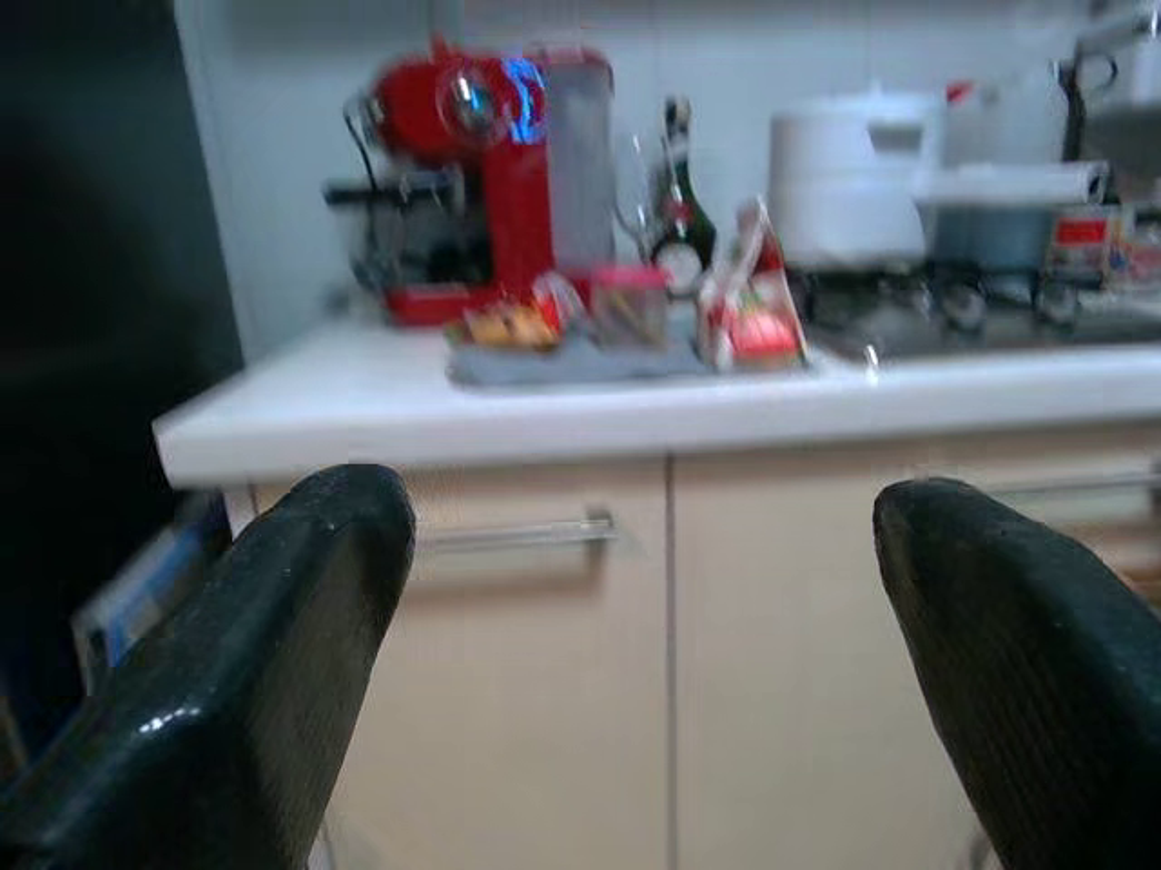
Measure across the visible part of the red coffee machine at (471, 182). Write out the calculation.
Real size: about 26.6 cm
Edges: (373, 184), (609, 180)
Apparent size = sqrt((609 - 373)^2 + (184 - 180)^2) = 236 px
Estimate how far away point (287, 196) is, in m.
0.945
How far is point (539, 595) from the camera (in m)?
0.536
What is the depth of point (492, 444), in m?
0.485
